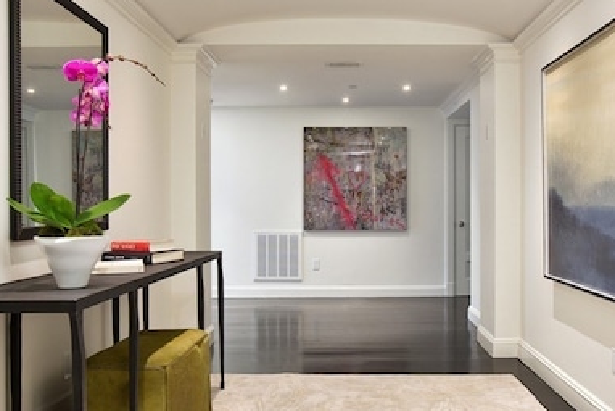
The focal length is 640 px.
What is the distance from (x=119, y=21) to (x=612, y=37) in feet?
8.45

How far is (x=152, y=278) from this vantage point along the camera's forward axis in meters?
2.55

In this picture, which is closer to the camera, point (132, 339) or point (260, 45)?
point (132, 339)

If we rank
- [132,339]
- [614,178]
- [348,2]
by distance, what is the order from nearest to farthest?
[132,339] → [614,178] → [348,2]

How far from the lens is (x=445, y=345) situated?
5.09 m

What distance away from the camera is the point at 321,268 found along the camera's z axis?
8075 mm

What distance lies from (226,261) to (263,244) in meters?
0.52

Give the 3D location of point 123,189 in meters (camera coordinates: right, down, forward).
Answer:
(-1.04, -0.09, 3.69)

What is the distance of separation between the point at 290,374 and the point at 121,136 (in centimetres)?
184

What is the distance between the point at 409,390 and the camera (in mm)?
3746

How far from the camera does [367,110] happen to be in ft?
26.3

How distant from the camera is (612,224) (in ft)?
9.14

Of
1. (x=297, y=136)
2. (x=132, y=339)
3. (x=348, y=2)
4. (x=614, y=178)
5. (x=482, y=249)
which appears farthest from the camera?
(x=297, y=136)

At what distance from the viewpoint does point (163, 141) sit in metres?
4.51

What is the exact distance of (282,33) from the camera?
4.51m

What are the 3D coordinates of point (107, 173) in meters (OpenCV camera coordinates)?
(-1.02, -0.16, 3.34)

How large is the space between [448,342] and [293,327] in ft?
4.91

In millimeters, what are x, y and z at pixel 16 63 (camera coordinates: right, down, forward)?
(-1085, -526, 2508)

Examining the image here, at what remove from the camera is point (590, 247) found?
3042mm

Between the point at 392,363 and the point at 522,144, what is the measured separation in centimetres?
182

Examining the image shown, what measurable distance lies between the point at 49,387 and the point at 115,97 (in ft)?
5.22

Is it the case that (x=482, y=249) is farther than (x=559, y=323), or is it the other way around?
(x=482, y=249)

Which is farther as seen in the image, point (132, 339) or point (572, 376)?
point (572, 376)
